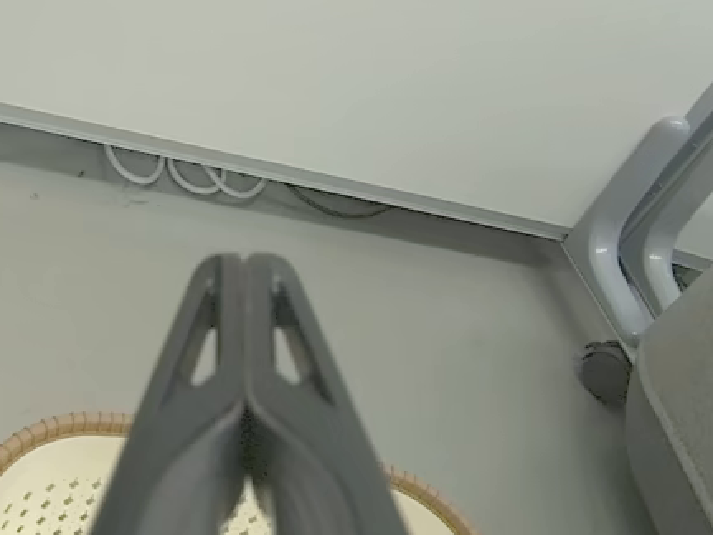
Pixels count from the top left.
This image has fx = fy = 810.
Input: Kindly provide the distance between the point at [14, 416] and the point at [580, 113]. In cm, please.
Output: I'd say 59.0 centimeters.
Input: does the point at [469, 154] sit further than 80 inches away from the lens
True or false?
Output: False.
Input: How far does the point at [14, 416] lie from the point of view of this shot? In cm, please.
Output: The depth is 57.1 centimeters.
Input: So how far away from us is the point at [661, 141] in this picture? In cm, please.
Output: Roughly 86.0 centimeters.
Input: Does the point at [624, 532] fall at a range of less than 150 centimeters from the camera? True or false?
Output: True.
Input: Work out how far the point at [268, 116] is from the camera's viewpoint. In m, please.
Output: 0.753 meters, roughly.
